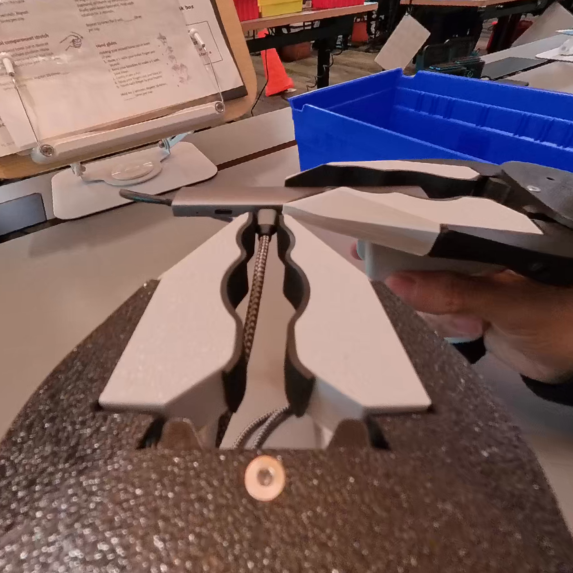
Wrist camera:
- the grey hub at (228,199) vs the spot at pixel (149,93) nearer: the grey hub at (228,199)
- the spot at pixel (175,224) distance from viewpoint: 38.1 cm
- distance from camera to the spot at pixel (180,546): 4.7 cm
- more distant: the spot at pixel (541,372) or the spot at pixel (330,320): the spot at pixel (541,372)
